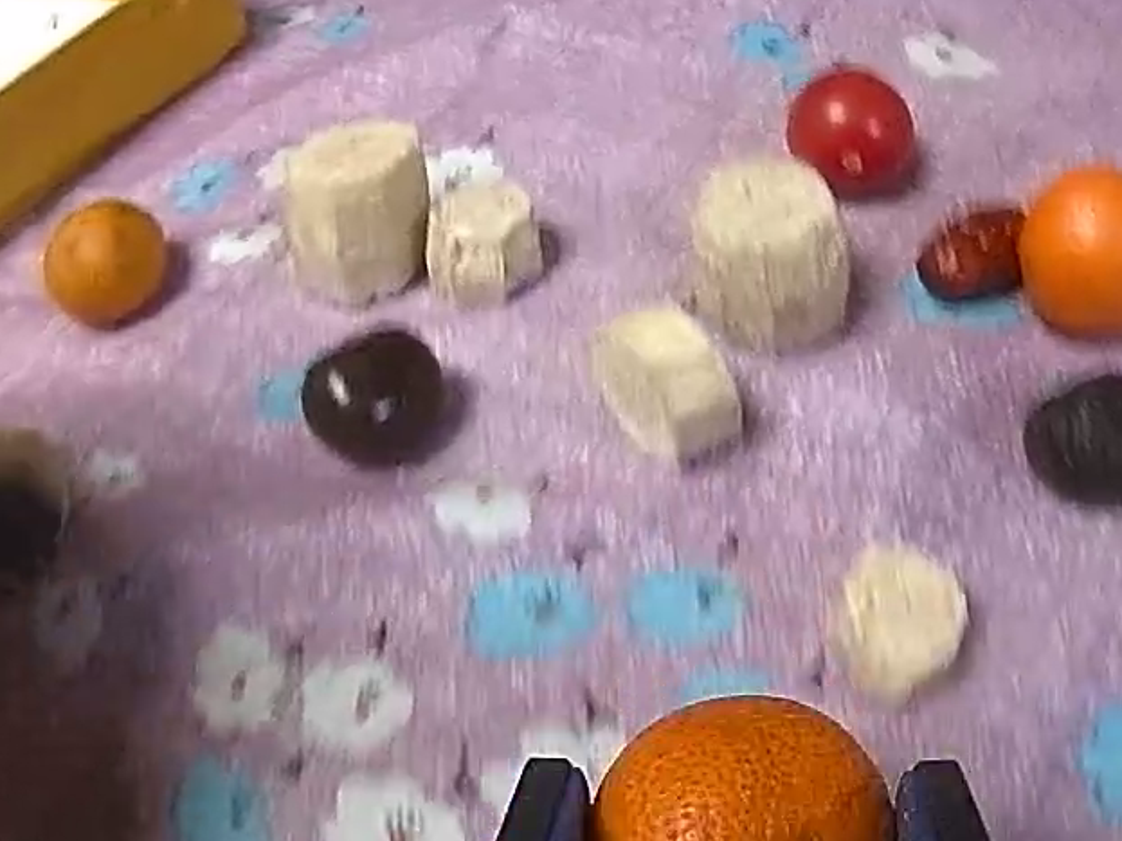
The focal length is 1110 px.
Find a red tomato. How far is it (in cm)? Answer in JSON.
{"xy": [852, 128], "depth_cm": 23.1}
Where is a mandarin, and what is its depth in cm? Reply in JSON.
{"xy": [742, 818], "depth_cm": 11.0}
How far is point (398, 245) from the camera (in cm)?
22.9
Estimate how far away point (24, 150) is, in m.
0.264
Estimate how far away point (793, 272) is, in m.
0.203
